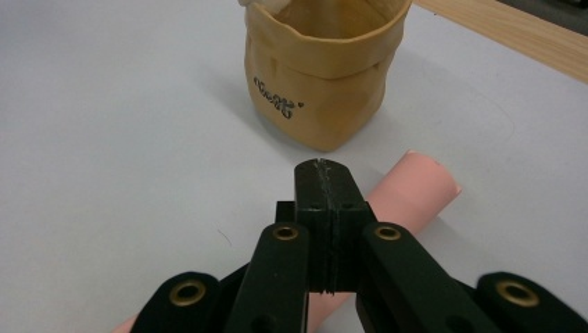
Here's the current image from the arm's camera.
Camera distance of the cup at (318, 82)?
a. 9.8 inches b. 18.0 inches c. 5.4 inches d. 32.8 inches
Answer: c. 5.4 inches
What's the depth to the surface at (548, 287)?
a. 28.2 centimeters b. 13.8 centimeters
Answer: b. 13.8 centimeters
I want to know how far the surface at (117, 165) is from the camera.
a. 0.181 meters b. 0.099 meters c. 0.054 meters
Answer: a. 0.181 meters
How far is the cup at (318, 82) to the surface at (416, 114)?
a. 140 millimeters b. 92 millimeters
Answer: b. 92 millimeters
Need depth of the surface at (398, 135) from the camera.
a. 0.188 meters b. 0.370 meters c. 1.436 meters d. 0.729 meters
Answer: a. 0.188 meters
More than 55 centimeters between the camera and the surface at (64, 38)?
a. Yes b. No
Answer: b. No
